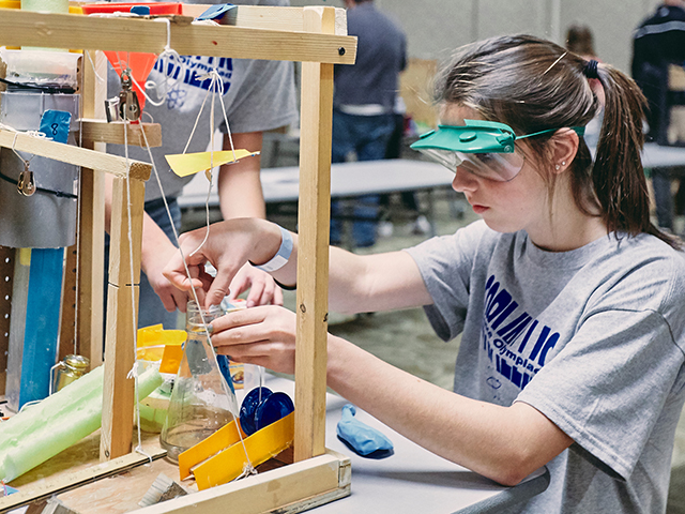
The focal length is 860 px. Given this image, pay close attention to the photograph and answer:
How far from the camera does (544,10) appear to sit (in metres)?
9.12

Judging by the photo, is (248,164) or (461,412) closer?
(461,412)

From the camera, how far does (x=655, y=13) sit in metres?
6.45

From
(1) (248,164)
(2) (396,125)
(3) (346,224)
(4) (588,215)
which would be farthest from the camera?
(2) (396,125)

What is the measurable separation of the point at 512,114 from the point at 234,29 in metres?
0.53

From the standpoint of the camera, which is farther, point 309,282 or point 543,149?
point 543,149

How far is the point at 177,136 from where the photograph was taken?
1.62 metres

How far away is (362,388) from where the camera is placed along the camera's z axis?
1.06 m

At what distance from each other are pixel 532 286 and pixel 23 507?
0.80 metres

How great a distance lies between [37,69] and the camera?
44.0 inches

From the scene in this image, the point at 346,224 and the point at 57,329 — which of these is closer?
the point at 57,329

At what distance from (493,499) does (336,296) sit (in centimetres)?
55

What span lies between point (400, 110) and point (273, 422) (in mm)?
6288

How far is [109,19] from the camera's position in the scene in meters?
0.73

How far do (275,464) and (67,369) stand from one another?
334 millimetres

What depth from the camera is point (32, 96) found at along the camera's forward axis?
1.11 metres

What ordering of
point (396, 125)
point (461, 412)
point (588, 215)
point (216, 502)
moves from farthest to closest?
point (396, 125) > point (588, 215) > point (461, 412) > point (216, 502)

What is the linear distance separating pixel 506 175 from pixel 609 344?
27 centimetres

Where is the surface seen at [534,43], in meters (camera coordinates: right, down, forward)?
(0.28, -0.32, 1.30)

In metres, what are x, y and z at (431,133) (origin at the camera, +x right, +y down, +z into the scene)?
(0.13, -0.18, 1.24)

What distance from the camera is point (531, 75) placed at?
1.24 m

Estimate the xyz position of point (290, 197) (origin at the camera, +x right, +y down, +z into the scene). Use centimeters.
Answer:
(-22, -25, 360)

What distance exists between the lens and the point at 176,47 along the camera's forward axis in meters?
0.78
